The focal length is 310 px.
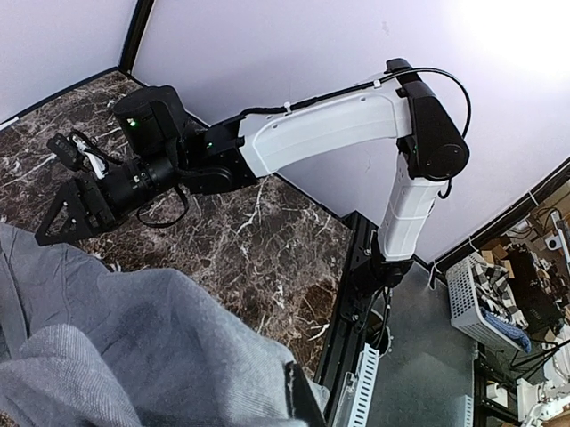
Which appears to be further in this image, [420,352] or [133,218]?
[420,352]

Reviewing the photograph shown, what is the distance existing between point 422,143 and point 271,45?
0.441 meters

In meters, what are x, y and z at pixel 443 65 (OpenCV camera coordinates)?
(0.322, -0.290, 0.485)

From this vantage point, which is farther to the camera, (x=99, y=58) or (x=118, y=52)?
(x=118, y=52)

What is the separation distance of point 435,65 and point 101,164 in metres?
0.590

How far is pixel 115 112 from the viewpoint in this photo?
0.912ft

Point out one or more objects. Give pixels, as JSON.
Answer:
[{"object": "grey cloth", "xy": [134, 347]}]

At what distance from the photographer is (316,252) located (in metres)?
0.606

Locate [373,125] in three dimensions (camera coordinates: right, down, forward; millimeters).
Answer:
(97, -89, 288)

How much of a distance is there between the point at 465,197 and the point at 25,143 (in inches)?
36.30

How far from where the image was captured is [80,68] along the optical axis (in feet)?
1.785

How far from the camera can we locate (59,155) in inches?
11.84

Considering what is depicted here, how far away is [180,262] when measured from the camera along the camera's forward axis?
446mm

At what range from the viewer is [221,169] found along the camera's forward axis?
0.321m

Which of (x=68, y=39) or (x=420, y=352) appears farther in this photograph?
(x=420, y=352)

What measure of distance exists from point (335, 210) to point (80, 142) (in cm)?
62.2

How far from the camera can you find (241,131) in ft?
1.047

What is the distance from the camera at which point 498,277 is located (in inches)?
31.50
